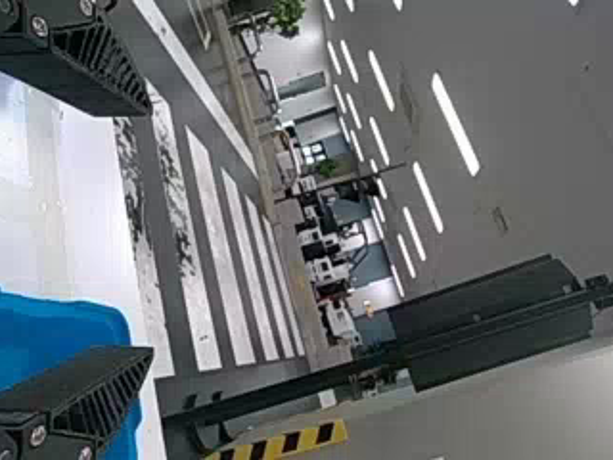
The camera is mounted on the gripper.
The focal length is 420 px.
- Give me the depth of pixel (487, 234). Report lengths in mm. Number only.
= 4819
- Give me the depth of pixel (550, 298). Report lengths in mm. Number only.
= 1554
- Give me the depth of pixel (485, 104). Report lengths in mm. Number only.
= 3813
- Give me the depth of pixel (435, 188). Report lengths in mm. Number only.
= 6367
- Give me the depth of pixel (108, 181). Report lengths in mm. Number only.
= 658
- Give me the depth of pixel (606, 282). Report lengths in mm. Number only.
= 1487
